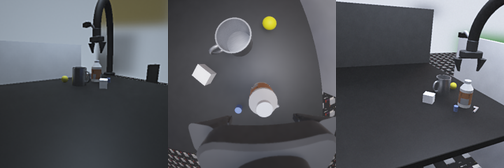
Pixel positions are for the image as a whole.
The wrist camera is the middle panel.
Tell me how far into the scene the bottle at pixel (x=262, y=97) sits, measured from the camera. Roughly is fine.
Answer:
Roughly 0.21m.
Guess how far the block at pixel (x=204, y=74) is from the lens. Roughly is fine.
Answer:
0.27m, roughly.
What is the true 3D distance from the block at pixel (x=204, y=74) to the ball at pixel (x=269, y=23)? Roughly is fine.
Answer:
About 0.22m, straight-line.
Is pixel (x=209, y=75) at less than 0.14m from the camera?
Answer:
No.
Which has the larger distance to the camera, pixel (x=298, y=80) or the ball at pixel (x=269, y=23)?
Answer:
Pixel (x=298, y=80), I'd say.
